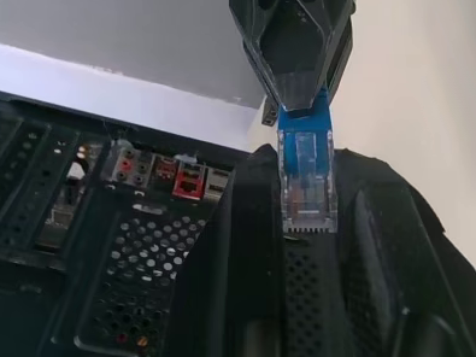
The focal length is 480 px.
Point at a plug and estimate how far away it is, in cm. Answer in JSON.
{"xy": [306, 177], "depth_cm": 8.9}
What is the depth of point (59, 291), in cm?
26.3
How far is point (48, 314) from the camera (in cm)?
25.1
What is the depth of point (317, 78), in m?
0.096
